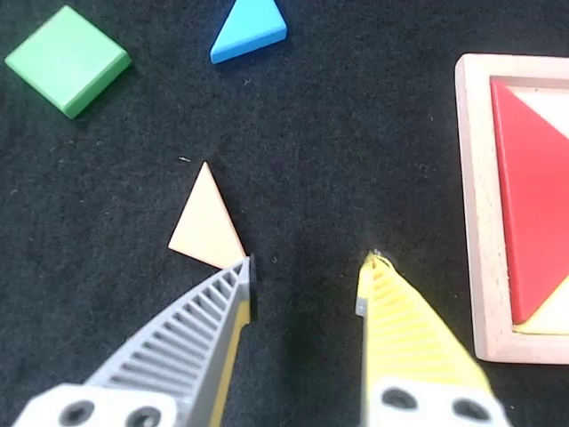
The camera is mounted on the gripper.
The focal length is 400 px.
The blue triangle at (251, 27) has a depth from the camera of 16.9 cm.
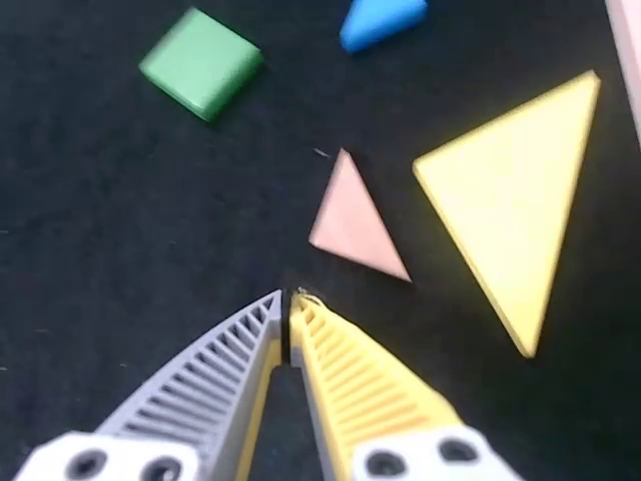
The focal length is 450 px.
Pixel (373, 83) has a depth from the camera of 17.3 cm.
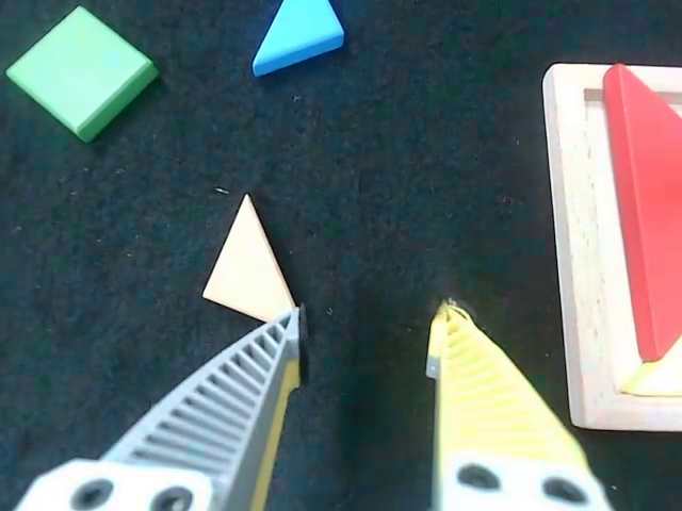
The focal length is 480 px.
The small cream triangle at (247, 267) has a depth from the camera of 14.8 cm.
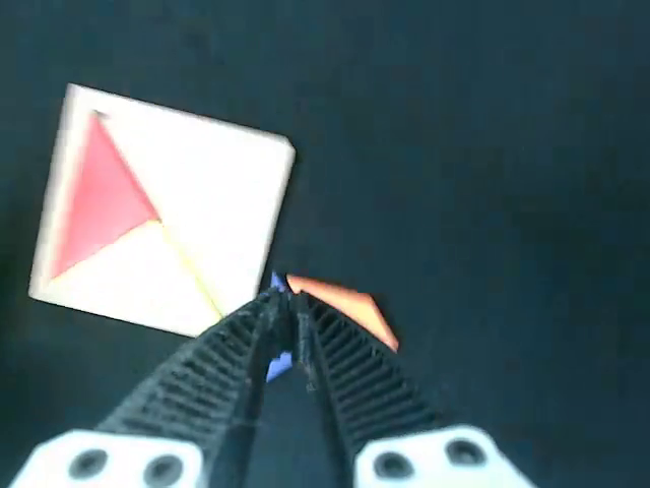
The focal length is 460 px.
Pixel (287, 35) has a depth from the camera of 25.3 cm.
